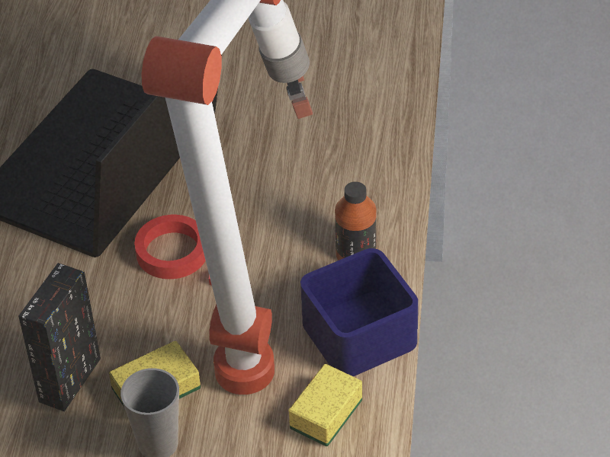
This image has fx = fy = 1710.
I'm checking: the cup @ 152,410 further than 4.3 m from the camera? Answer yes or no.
No

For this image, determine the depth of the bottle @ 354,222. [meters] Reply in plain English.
In camera coordinates, the bottle @ 354,222 has a depth of 2.34 m.

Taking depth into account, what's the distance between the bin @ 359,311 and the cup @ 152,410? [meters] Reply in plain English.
Measured in 3D, the distance from the bin @ 359,311 to the cup @ 152,410 is 0.33 m.

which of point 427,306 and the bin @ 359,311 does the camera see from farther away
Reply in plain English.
In terms of distance to the camera, between point 427,306 and the bin @ 359,311 the larger belongs to point 427,306.

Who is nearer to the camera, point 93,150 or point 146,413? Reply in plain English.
Depth-wise, of point 93,150 and point 146,413, the nearer is point 146,413.

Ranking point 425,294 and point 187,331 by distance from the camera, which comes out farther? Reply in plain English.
Out of point 425,294 and point 187,331, the one further from the camera is point 425,294.

